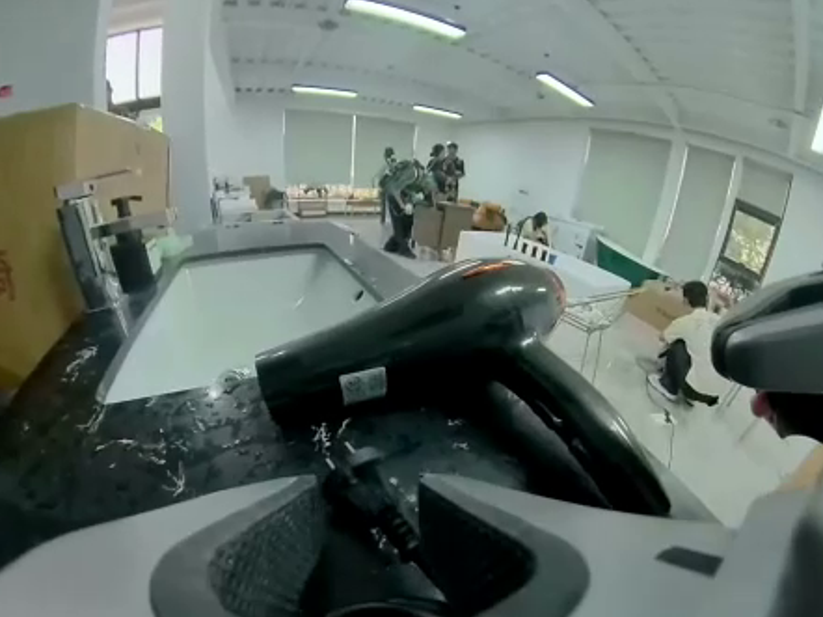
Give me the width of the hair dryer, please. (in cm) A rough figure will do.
~6 centimetres

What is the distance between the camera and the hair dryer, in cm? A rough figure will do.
~16 centimetres

